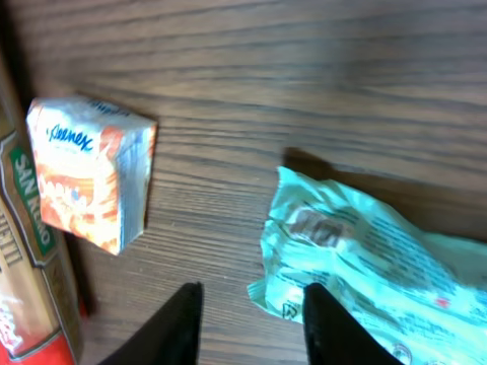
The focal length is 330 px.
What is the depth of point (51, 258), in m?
0.196
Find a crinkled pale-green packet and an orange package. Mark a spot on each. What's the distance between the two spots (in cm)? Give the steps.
Crinkled pale-green packet: pixel (458, 300), depth ≈ 12.9 cm
Orange package: pixel (92, 140), depth ≈ 14.5 cm
Gap in the image plane ≈ 16.5 cm
Depth gap = 14.5 - 12.9 = 1.6 cm
Total distance = √(gap in the image plane² + depth gap²) = √(16.5² + 1.6²) = 16.6 cm
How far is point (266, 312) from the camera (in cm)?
20.6
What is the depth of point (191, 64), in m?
0.150
